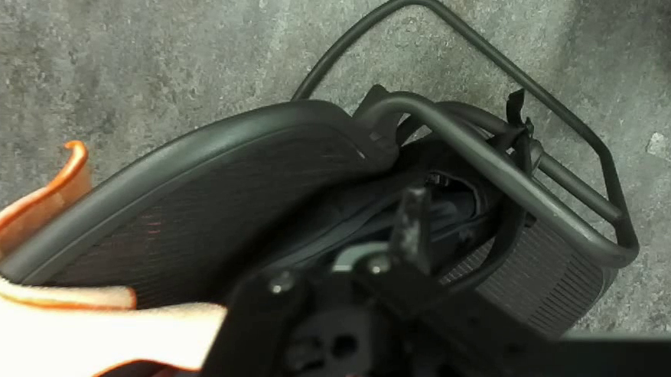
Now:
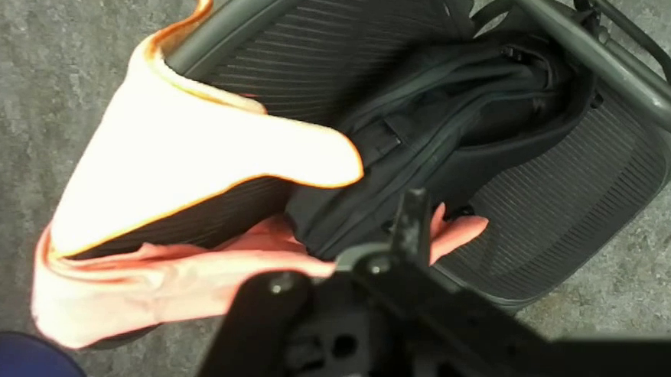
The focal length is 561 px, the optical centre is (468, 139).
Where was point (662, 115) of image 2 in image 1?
[595, 250]
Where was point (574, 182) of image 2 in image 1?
[510, 294]
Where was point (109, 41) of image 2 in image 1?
[13, 121]
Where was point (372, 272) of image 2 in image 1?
on the gripper
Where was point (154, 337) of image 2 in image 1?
out of view
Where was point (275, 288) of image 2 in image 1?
on the gripper
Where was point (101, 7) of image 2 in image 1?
[6, 85]
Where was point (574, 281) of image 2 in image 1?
hidden
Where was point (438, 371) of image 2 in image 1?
on the gripper
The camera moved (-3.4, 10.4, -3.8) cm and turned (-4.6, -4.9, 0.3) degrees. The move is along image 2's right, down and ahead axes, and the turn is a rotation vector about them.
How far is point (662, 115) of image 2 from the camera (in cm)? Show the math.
In image 1: (595, 250)
Lens distortion: small
Corrected for the turn = (595, 250) rotated by (4.6, 4.9, -0.3) degrees = (645, 205)
Parallax in y = 205 - 115 = 90 px
Pixels from centre = 205 - 139 = 66 px
Depth = (focal length * move down - pixels from centre * move ahead) / parallax = (561 * 10.4 - 66 * (-3.8)) / 90 = (5834.4 - (-250.8)) / 90 = 6085.2 / 90 = 67.6 cm
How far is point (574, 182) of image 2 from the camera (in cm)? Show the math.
In image 1: (510, 294)
Lens distortion: small
Corrected for the turn = (510, 294) rotated by (4.6, 4.9, -0.3) degrees = (558, 247)
Parallax in y = 247 - 182 = 65 px
Pixels from centre = 247 - 139 = 108 px
Depth = (focal length * move down - pixels from centre * move ahead) / parallax = (561 * 10.4 - 108 * (-3.8)) / 65 = (5834.4 - (-410.4)) / 65 = 6244.8 / 65 = 96.1 cm
